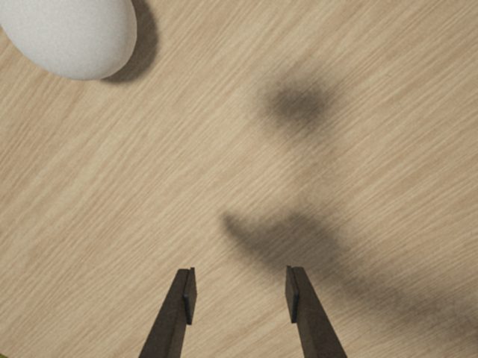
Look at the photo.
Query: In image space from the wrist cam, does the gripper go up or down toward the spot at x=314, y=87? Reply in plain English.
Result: Up, in the image.
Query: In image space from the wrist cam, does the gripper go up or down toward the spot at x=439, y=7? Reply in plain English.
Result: Up, in the image.
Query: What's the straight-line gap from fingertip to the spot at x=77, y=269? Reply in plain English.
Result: That's about 0.173m.
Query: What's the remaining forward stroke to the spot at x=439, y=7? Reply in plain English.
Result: Estimated 0.075m.
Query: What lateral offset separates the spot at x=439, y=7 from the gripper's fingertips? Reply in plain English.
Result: Close to 0.113m to the right.
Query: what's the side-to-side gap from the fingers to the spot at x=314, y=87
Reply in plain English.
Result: 0.047m to the right.
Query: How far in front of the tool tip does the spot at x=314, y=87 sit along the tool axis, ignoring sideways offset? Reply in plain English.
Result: That'd be 0.076m.
